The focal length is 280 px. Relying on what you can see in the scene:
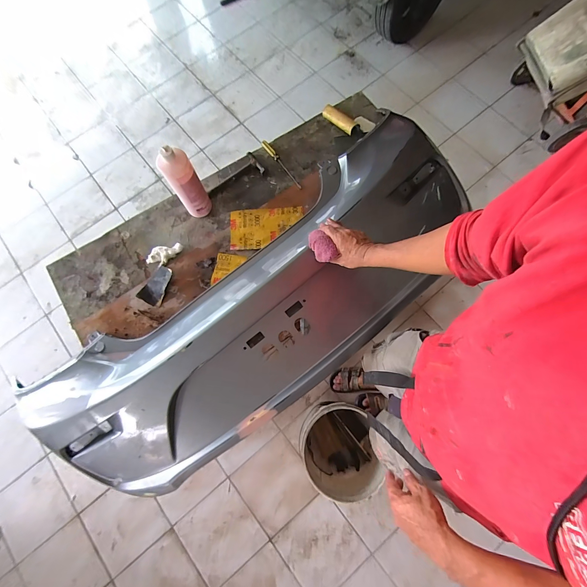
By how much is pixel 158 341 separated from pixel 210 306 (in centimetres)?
17.8

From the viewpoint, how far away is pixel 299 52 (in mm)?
1827

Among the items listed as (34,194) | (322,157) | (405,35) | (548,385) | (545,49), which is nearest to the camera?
(548,385)

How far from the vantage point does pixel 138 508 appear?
121.6cm

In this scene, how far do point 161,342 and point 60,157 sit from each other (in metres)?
1.708

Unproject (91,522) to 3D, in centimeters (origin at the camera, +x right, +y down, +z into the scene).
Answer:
(-86.1, 97.7, 121.5)

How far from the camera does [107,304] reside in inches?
33.48

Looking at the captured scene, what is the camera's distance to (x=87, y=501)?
122.8cm

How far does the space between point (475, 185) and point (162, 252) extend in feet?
5.274

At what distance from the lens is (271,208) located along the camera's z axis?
896 mm

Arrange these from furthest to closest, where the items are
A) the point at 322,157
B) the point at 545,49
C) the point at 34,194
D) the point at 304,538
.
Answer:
the point at 34,194, the point at 545,49, the point at 304,538, the point at 322,157

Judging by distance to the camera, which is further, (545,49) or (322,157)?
(545,49)

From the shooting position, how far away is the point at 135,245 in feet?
2.922

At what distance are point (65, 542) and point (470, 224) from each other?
1844 millimetres

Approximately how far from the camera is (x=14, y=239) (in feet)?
5.126

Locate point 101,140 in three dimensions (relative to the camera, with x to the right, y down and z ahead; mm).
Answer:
(-1182, -938, 1748)

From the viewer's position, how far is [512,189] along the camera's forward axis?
0.320 m

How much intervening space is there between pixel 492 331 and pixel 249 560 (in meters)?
1.416

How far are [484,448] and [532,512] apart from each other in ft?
0.179

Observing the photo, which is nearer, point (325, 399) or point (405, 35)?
point (325, 399)

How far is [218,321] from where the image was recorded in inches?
28.52

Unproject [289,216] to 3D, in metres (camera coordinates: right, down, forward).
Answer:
(-0.012, -0.241, 0.891)

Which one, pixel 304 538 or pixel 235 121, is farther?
pixel 235 121
